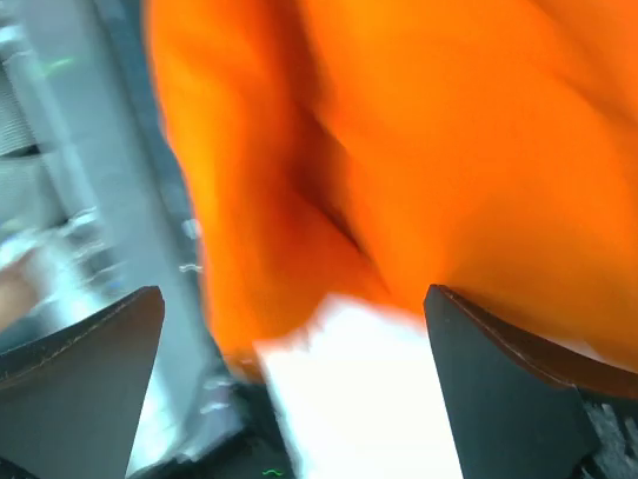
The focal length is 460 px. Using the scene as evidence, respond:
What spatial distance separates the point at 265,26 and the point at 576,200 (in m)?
0.11

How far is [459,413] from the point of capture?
11.9cm

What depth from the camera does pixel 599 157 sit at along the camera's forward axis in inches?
4.16

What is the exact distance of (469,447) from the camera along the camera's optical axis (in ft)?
0.37

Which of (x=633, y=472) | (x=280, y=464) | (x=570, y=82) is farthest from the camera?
(x=280, y=464)

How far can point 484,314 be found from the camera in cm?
11.7

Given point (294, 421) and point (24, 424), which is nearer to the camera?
point (24, 424)

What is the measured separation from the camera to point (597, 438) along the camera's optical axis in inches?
2.44

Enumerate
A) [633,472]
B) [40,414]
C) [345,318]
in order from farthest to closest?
[345,318] → [40,414] → [633,472]

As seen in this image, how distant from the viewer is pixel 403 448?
0.791 ft

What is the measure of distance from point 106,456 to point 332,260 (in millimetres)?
98

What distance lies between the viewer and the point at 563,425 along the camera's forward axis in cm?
7.0

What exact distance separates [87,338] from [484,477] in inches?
3.64

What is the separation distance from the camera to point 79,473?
0.10 meters

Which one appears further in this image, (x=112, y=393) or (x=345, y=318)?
(x=345, y=318)

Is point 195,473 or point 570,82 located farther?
point 195,473

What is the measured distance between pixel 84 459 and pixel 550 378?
9.4cm

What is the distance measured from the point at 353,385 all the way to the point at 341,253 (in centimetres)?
11.2

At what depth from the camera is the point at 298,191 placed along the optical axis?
17.3cm

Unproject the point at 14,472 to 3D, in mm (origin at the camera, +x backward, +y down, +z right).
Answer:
(-75, 38, -50)

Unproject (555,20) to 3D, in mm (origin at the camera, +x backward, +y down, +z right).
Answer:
(-100, -48, 52)

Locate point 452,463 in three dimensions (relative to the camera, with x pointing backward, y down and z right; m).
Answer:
(-0.209, 0.101, 0.060)

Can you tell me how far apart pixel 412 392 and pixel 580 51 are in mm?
159
